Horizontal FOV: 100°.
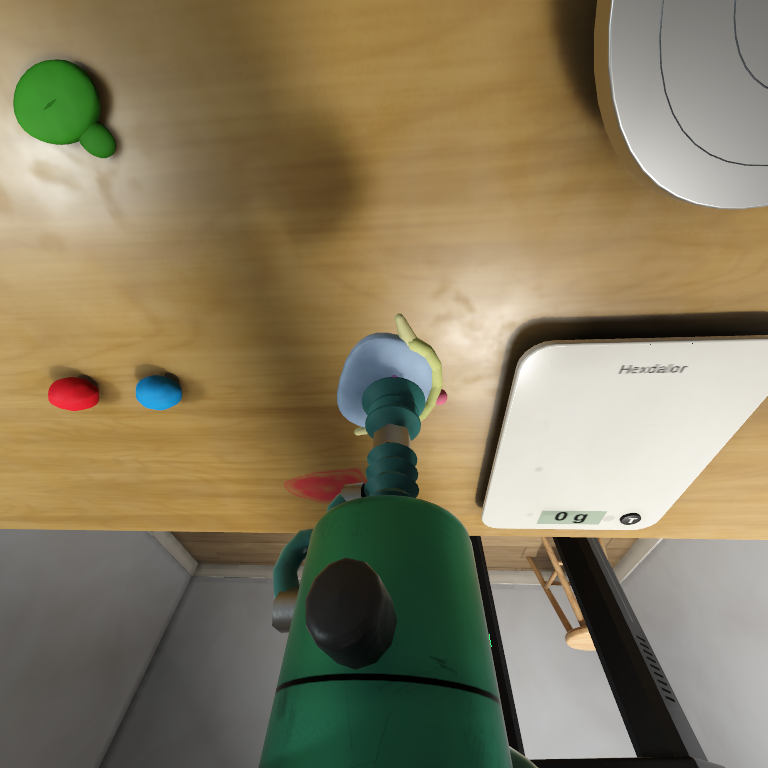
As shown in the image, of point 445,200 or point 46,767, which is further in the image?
point 46,767

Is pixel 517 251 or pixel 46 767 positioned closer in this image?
pixel 517 251

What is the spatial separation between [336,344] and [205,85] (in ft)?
0.47

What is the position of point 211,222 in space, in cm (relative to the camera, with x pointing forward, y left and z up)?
(18.0, 9.8, 9.1)

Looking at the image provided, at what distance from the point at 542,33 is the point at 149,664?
2.75m

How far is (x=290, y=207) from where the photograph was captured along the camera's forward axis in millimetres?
173

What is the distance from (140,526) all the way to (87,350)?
10.57 inches

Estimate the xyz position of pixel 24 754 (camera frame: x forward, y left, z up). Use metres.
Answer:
(1.200, 1.360, -1.402)

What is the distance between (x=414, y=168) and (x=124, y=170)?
5.97 inches

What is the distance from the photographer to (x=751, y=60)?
10.5 centimetres

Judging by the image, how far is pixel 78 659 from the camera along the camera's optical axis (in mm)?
1401

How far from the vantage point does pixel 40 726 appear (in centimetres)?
125.3

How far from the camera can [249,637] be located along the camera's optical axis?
1.85 m

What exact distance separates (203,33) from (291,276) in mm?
105

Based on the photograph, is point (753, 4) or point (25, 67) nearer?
point (753, 4)

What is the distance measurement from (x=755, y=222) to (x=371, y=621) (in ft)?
0.86

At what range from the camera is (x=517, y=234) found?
0.18 metres

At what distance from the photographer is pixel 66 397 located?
0.782ft

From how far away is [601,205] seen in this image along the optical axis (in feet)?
0.55

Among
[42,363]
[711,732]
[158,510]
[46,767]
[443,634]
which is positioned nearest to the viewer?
[443,634]

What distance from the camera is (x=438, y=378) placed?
4.64 inches

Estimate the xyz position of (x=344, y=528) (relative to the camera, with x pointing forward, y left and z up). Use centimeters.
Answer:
(6.5, 0.8, -3.0)

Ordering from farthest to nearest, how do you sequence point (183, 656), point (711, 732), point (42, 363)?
point (183, 656)
point (711, 732)
point (42, 363)
